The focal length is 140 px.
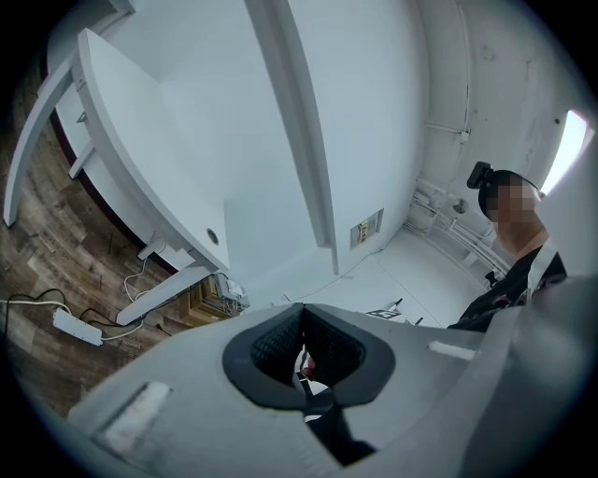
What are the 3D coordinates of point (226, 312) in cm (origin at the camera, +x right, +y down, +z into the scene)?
(-62.3, 65.3, 101.0)

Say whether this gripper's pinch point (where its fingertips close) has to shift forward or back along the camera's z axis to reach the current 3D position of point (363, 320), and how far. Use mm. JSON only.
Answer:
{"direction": "back", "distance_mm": 35}

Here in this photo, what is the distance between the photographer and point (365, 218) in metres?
1.45

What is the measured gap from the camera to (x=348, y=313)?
8.7cm

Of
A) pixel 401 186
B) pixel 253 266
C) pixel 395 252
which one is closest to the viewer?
pixel 253 266

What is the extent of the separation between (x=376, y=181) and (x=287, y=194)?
2.769 feet

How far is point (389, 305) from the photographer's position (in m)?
1.56

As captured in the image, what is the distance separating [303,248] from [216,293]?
0.89 metres

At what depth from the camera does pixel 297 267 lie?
1539 mm

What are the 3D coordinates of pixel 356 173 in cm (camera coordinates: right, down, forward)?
(43.2, -48.1, 102.1)

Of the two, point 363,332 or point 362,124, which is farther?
point 362,124

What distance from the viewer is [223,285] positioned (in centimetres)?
100.5

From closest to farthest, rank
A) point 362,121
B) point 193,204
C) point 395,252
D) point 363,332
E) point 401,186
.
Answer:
point 363,332 < point 193,204 < point 362,121 < point 401,186 < point 395,252

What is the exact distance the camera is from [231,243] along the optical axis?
3.316 feet

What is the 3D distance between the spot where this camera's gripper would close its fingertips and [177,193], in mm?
437

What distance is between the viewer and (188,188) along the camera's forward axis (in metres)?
0.39

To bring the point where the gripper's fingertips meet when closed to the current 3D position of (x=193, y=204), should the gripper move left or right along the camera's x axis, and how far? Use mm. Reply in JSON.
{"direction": "left", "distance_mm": 355}

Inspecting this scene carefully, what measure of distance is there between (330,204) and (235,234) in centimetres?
76.3

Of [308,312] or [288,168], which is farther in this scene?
[288,168]

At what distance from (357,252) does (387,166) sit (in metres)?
1.11

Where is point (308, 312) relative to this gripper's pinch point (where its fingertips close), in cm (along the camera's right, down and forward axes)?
(-0.3, 0.4, -1.4)

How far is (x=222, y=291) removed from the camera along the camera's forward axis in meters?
0.93

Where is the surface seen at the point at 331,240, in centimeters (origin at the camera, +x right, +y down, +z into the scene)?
(31.7, 6.6, 148.1)

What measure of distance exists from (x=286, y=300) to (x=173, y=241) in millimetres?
1677

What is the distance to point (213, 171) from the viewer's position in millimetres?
691

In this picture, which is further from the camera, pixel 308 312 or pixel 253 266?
pixel 253 266

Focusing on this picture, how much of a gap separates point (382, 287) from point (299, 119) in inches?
82.80
